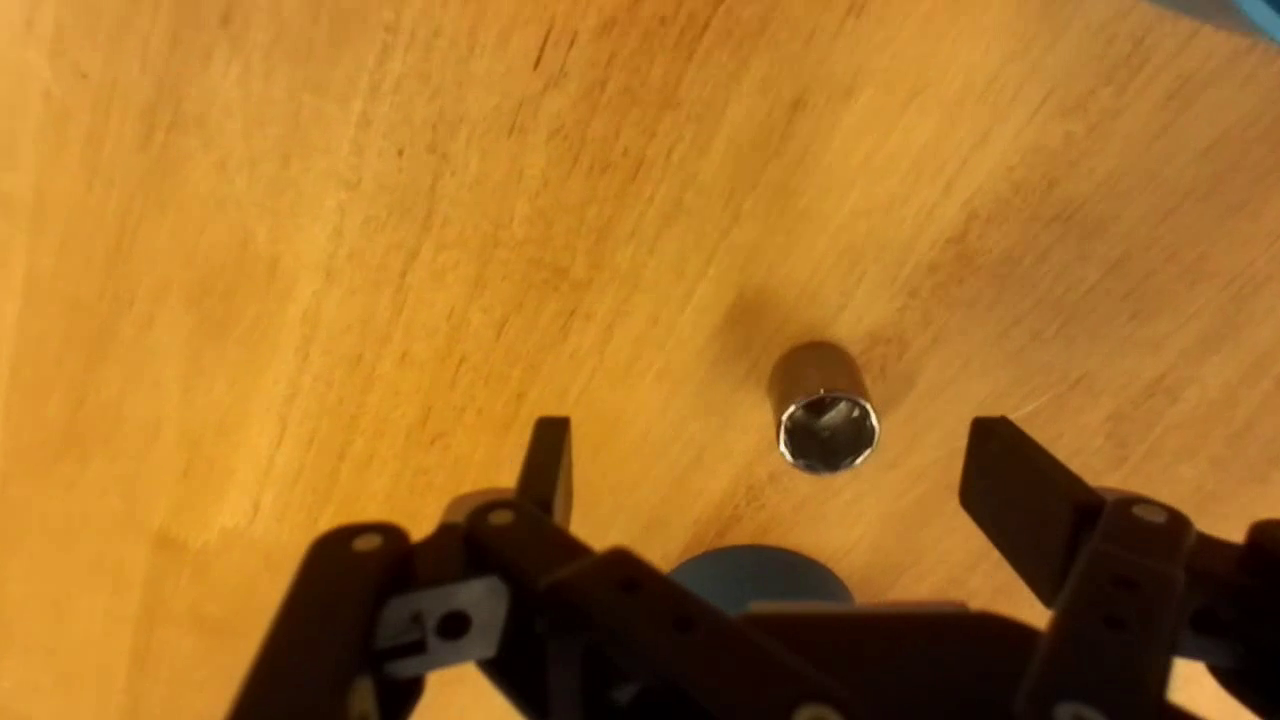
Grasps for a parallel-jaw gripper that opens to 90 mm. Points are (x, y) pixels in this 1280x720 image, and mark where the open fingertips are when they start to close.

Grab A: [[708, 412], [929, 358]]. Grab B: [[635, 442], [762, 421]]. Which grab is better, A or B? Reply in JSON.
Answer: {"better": "A", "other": "finger_hits_object"}

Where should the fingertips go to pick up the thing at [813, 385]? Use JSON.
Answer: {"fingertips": [[735, 414], [904, 375]]}

